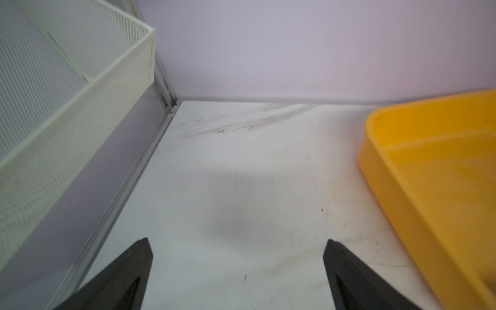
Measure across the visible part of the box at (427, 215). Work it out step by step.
Actual span ≈ 22.1 cm
Edges: (427, 100), (427, 283)
Span in pixels = 283 − 100 = 183 px
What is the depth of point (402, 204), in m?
0.19
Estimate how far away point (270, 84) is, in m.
0.37
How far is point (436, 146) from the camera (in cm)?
27.9
